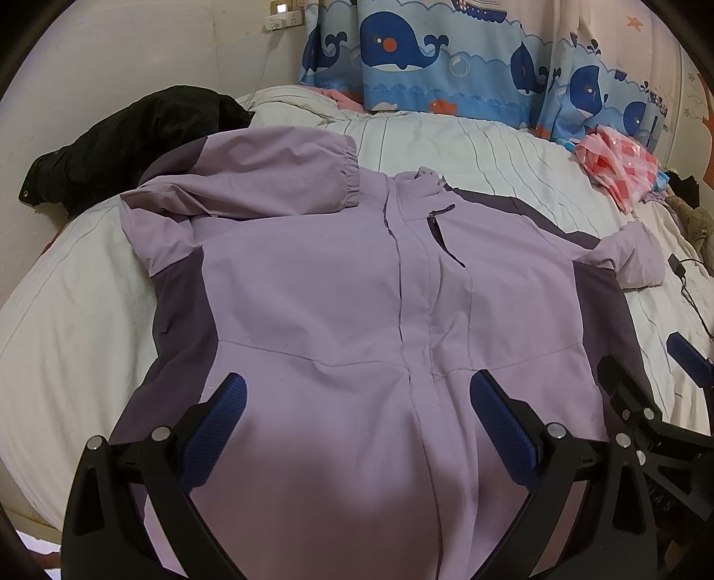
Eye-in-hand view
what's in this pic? A light purple jacket with dark panels is spread out on a white bedspread, with black gripper parts in front and a patterned curtain behind.
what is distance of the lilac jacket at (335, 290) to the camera 24.1 cm.
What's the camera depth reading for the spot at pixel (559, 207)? 45.4 cm.
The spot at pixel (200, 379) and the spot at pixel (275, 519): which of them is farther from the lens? The spot at pixel (200, 379).
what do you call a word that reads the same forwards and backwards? a palindrome
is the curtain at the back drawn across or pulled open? It's drawn across the back of the scene.
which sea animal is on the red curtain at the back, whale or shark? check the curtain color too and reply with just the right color Blue
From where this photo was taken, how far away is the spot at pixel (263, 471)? 15.8 cm.
